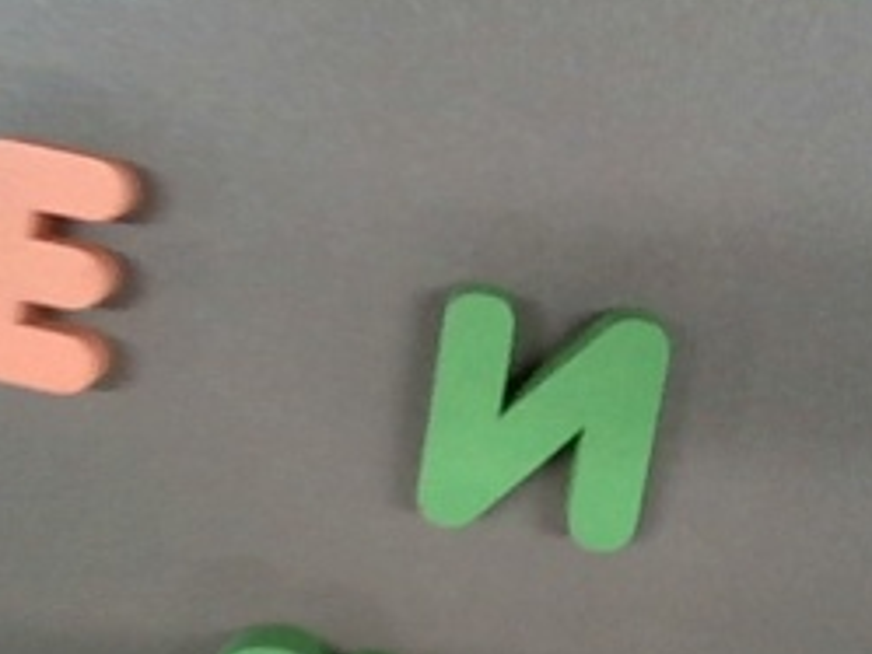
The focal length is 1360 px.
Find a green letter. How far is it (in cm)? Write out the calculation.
Location: (593, 400)
Opposite edges: (432, 402), (654, 438)
Span in pixels = √((654 - 432)² + (438 - 402)²) = 225 px
Physical span ≈ 2.9 cm
Distance = focal length × physical span / span in pixels = 1360 × 2.9 / 225 = 17.5 cm
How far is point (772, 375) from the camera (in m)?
0.185
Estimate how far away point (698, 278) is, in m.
0.182
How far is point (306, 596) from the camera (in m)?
0.193
